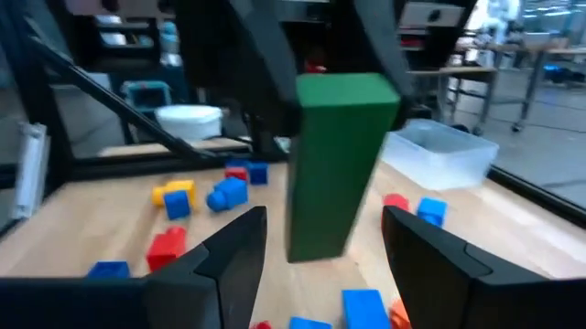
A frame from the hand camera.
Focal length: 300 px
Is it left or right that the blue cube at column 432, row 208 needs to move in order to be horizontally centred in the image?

Left.

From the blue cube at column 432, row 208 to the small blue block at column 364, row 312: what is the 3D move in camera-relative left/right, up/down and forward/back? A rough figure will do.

Left: 115 millimetres, down: 61 millimetres and back: 135 millimetres.

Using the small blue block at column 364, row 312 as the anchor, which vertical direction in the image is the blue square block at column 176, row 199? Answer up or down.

Up.

